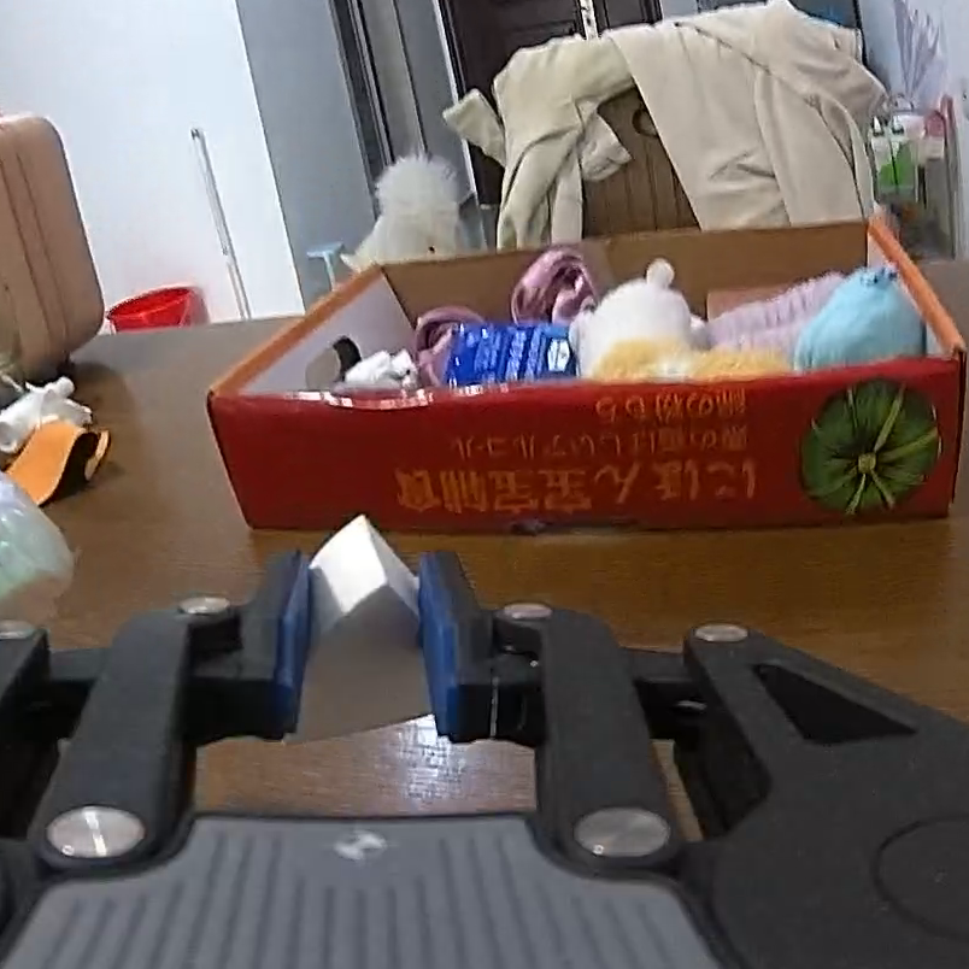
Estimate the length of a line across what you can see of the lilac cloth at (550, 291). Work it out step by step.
Actual size ≈ 5.1 cm
Edge pixels: (513, 315), (587, 269)
Apparent size = √((587 - 513)² + (315 - 269)²) = 87 px
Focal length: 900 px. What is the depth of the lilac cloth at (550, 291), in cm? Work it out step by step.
Distance = focal length × actual size / apparent size = 900 × 5.1 / 87 = 52.8 cm
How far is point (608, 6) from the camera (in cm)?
429.7
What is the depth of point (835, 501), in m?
0.32
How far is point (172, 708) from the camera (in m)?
0.08
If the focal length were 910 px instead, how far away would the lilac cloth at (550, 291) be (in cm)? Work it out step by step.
Distance = focal length × actual size / apparent size = 910 × 5.1 / 87 = 53.3 cm
